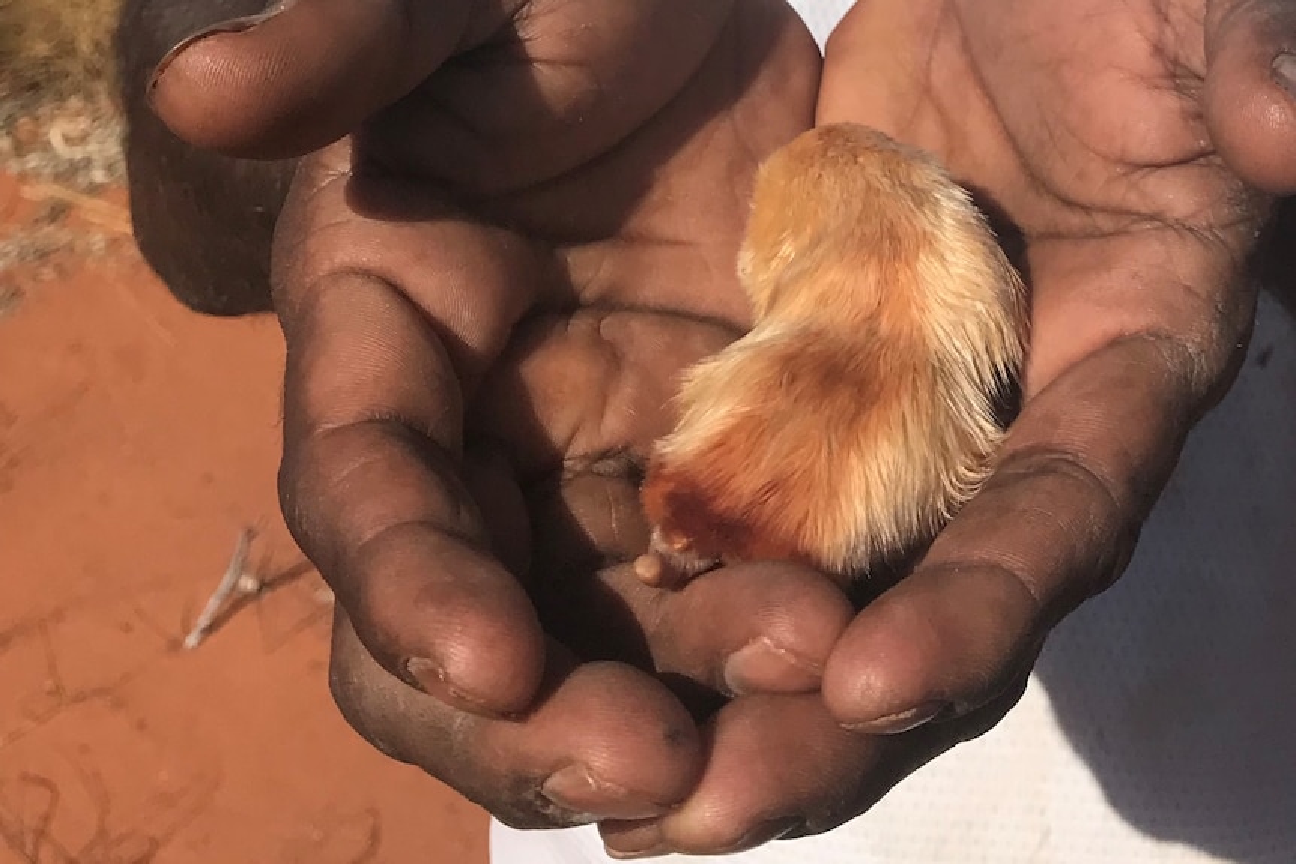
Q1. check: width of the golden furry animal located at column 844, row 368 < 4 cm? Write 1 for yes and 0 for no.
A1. 0

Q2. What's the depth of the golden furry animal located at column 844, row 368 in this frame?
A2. Its depth is about 13.3 in.

